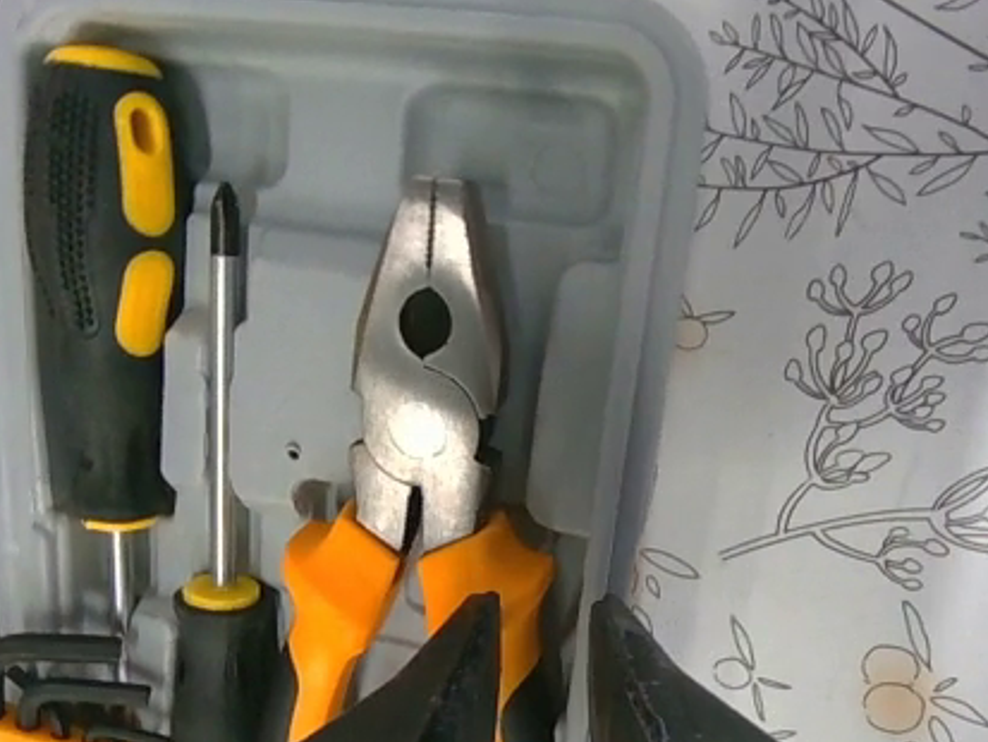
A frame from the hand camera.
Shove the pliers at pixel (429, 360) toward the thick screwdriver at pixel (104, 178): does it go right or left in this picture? left
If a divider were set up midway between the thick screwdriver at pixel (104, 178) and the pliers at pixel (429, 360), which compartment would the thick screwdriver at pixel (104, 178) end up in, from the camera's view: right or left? left
